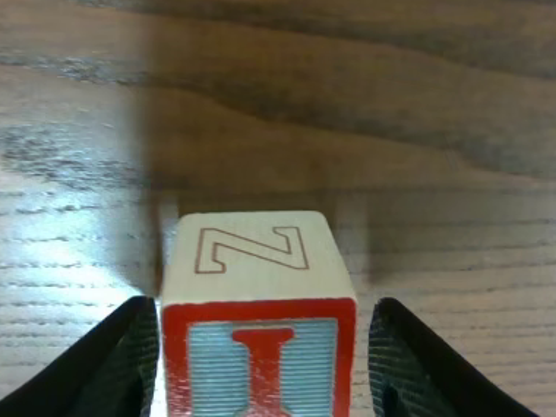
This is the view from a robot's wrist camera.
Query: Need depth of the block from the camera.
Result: Measured from the camera, the block is 7.1 cm away.
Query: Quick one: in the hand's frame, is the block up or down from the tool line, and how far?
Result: From the hand camera's perspective, the block is offset from the gripper centerline by 2.3 cm up.
